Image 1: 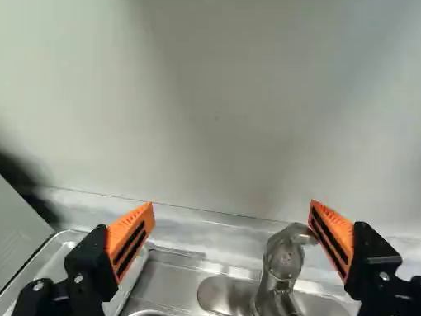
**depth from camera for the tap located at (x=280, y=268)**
22.2 centimetres

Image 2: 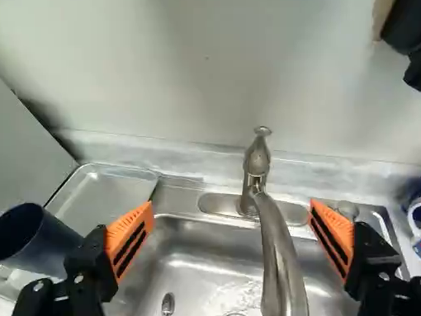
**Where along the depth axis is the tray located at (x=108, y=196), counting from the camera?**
53.3 centimetres

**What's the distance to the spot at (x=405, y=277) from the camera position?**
33.1 centimetres

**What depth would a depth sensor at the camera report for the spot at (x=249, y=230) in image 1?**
35.8 centimetres

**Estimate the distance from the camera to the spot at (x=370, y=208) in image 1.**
28.3 centimetres

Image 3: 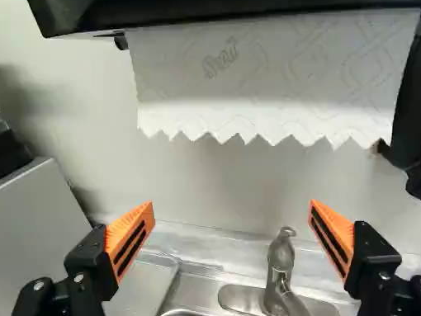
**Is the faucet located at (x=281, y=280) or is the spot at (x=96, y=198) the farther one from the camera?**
The spot at (x=96, y=198)

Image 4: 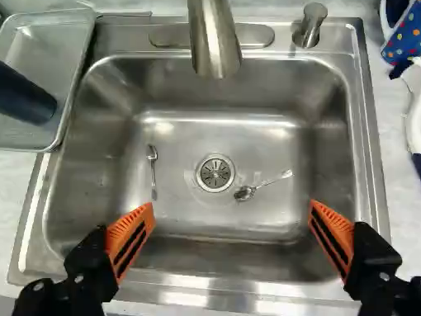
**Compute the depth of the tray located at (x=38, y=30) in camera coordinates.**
48.8 centimetres

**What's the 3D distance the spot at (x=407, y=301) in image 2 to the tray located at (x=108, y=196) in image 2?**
57.4 centimetres

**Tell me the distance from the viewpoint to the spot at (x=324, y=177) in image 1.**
27.2 centimetres

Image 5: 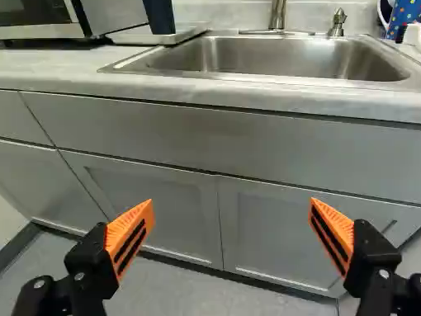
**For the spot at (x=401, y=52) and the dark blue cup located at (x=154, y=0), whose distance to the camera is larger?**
The dark blue cup located at (x=154, y=0)

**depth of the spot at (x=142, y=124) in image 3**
18.3 centimetres

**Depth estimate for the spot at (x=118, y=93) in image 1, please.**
27.9 centimetres

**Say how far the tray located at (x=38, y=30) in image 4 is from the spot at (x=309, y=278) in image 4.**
76.2 centimetres

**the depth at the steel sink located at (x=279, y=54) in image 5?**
66.6 centimetres

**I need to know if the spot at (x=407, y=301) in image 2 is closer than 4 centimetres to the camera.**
No

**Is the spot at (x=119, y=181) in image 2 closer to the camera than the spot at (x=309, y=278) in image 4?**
No

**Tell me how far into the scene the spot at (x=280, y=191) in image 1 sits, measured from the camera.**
30.9 centimetres

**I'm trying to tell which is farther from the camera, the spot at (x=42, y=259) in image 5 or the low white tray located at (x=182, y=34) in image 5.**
The spot at (x=42, y=259) in image 5

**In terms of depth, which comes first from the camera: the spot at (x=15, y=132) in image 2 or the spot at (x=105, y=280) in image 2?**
The spot at (x=105, y=280) in image 2

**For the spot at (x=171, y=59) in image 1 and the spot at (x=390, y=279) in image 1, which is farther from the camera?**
The spot at (x=171, y=59) in image 1

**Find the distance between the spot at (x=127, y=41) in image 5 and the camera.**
60.7 centimetres

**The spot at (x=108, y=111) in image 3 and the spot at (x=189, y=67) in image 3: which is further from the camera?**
The spot at (x=108, y=111) in image 3

